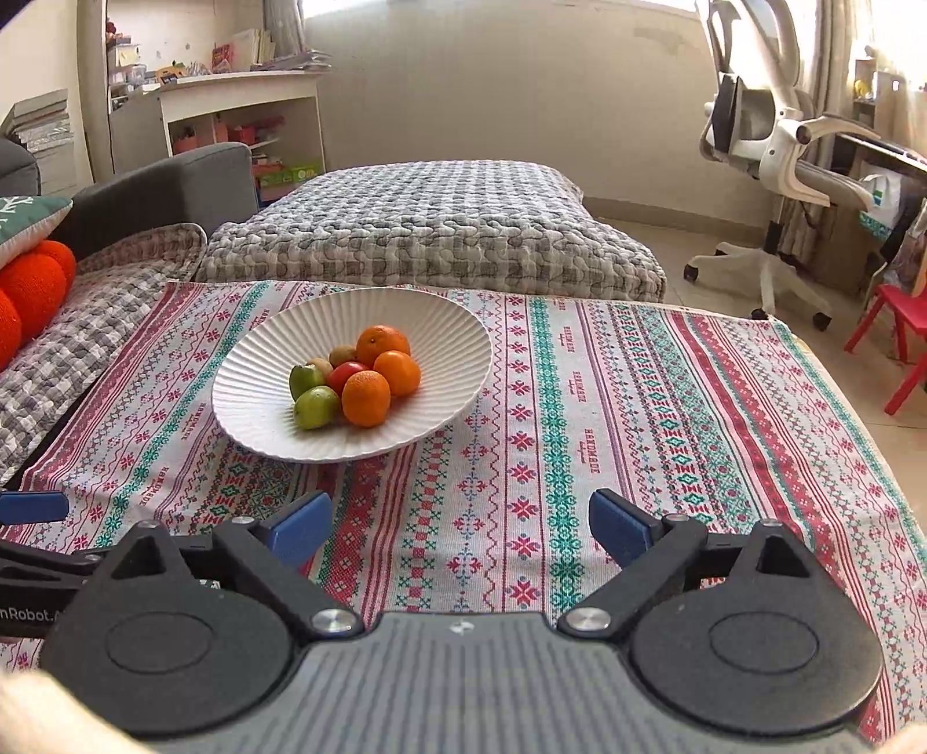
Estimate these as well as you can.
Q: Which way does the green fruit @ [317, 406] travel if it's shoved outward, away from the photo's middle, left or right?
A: left
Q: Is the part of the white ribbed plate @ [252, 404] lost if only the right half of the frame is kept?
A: yes
